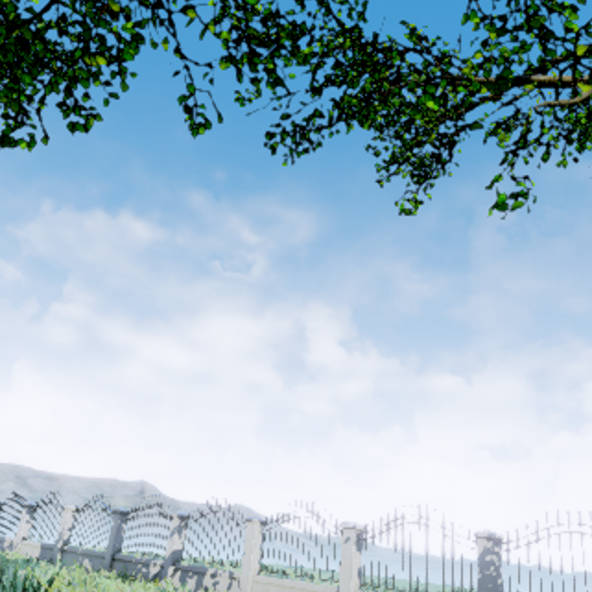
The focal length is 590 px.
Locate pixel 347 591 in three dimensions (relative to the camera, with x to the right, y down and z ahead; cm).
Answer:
(111, 641, 1304)

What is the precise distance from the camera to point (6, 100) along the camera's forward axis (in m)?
10.2

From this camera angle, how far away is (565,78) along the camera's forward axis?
17979 millimetres

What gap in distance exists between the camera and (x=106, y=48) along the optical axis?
1045 cm

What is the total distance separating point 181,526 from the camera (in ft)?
57.7

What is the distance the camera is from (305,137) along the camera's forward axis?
68.8ft

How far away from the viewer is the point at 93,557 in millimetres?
19930

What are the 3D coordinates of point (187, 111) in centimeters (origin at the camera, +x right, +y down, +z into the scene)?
(-208, -353, 1113)

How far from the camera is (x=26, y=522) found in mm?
23757

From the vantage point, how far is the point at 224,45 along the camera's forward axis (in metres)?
10.3

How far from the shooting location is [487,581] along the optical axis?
11169 mm
